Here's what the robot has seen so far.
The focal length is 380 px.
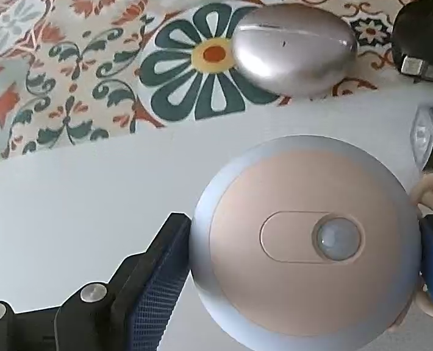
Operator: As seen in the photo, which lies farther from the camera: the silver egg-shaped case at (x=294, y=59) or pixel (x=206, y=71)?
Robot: pixel (x=206, y=71)
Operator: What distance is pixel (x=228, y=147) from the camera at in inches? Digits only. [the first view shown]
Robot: 6.9
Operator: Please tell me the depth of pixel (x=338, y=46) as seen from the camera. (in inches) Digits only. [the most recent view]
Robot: 6.2
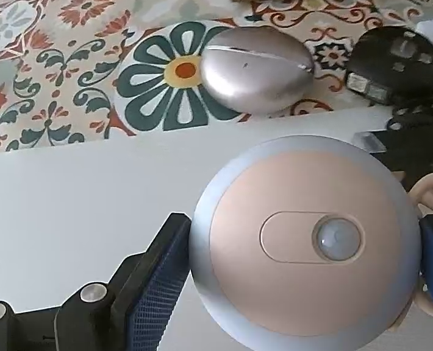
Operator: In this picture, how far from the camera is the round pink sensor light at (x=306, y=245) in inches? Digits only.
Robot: 3.8
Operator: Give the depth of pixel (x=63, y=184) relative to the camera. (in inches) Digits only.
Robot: 7.7
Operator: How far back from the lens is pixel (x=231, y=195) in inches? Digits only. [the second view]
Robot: 4.1
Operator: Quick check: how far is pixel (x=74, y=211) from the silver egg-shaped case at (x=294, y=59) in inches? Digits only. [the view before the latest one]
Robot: 5.0
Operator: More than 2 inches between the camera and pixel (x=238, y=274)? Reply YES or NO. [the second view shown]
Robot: YES
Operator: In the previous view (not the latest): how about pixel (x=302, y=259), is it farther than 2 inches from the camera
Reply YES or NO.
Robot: YES
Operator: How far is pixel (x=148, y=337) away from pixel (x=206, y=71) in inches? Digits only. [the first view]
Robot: 5.8
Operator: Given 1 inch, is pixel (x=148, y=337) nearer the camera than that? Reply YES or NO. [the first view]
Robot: NO
